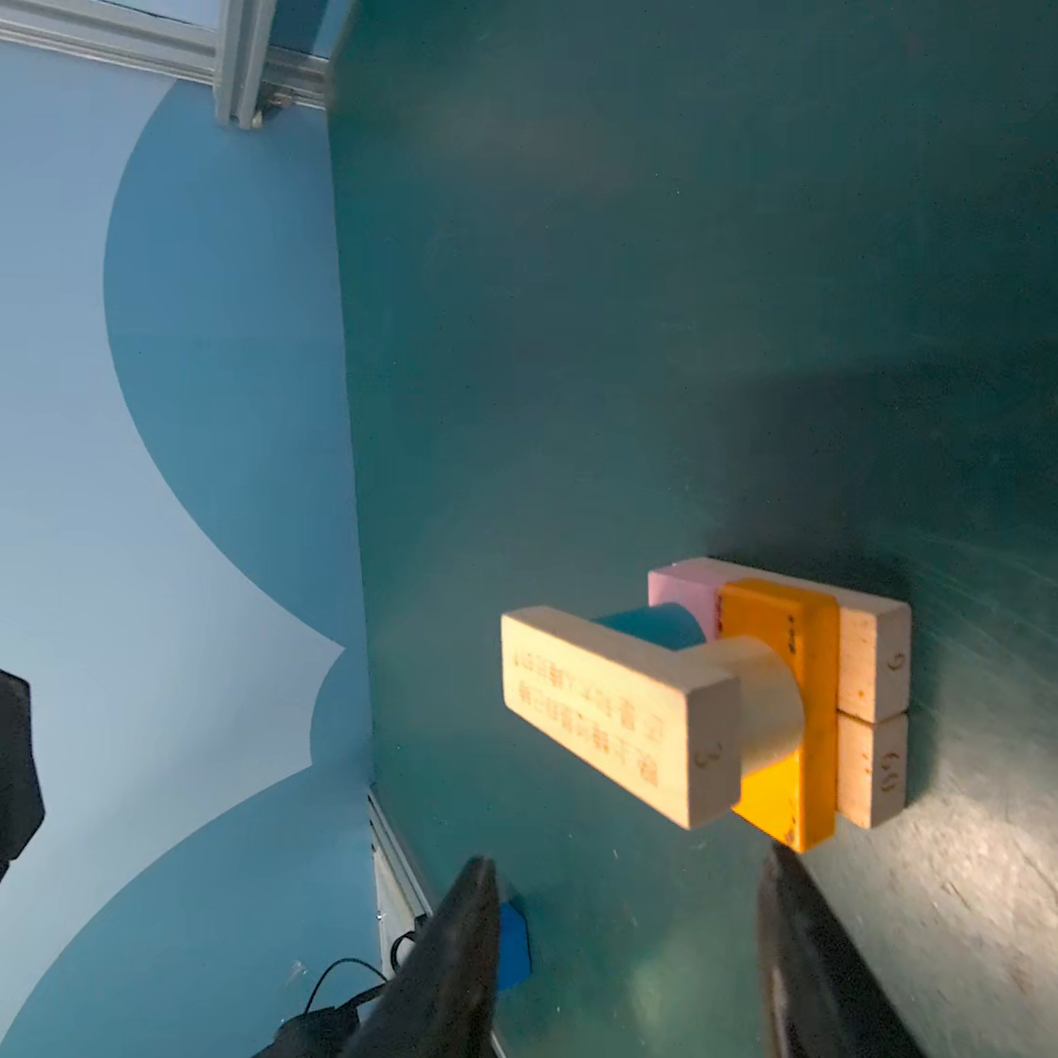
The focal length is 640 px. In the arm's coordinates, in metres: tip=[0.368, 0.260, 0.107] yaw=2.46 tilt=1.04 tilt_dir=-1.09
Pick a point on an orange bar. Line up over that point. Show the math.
Orange bar: at (818, 731)
Where the gripper would land: (956, 727)
Gap right in the image ≈ -0.022 m
Gap up in the image ≈ -0.003 m
Image right, in the arm's axes = (cos(yaw), sin(yaw)) = (cos(2.46), sin(2.46)) = (-0.777, 0.630)
Image up, in the arm's axes = (-sin(yaw), cos(yaw)) = (-0.630, -0.777)
Move = gap right × image right + gap up × image up = -0.022 × (-0.777, 0.630) + (-0.003) × (-0.630, -0.777) = (0.019, -0.012) m
Target = tip + move = (0.368, 0.260) + (0.019, -0.012) = (0.387, 0.248) m
Length of the move = √(0.019² + (-0.012)²) = 0.022 m
Lined up already (within 0.02 m)? 0.022 ≥ 0.02, so no
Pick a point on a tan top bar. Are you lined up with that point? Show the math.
Tan top bar: at (611, 709)
Where the gripper would land: (956, 727)
Gap right in the image ≈ -0.032 m
Gap up in the image ≈ 0.010 m
Image right, in the arm's axes = (cos(yaw), sin(yaw)) = (cos(2.46), sin(2.46)) = (-0.777, 0.630)
Image up, in the arm's axes = (-sin(yaw), cos(yaw)) = (-0.630, -0.777)
Move = gap right × image right + gap up × image up = -0.032 × (-0.777, 0.630) + 0.010 × (-0.630, -0.777) = (0.019, -0.028) m
Target = tip + move = (0.368, 0.260) + (0.019, -0.028) = (0.387, 0.232) m
Length of the move = √(0.019² + (-0.028)²) = 0.034 m
Lined up (within 0.02 m)? 0.034 ≥ 0.02, so no
